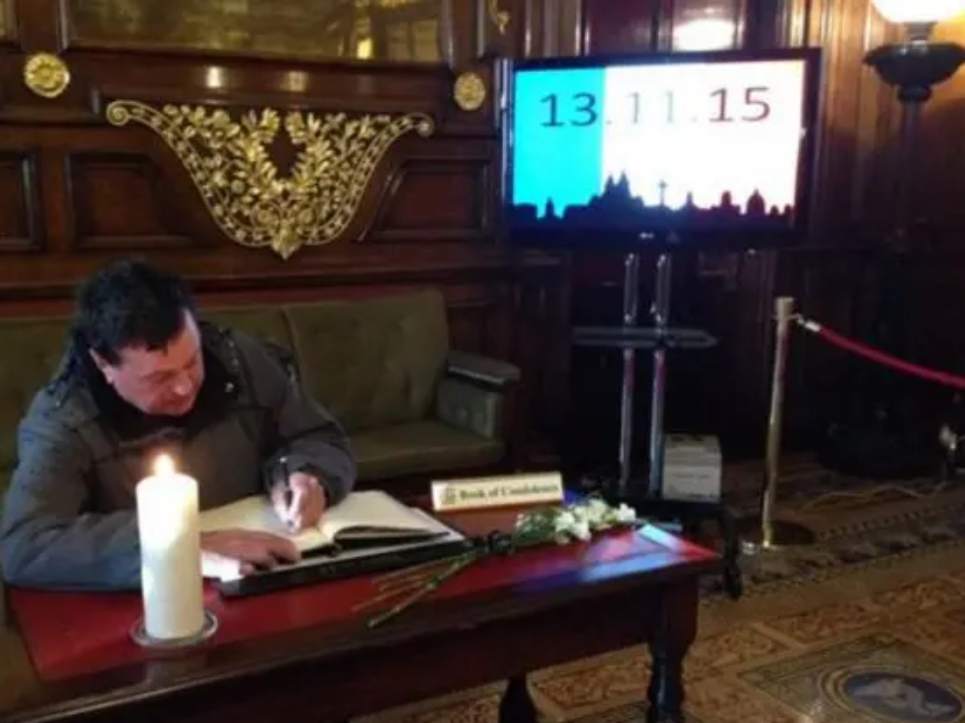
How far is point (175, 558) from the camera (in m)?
1.36
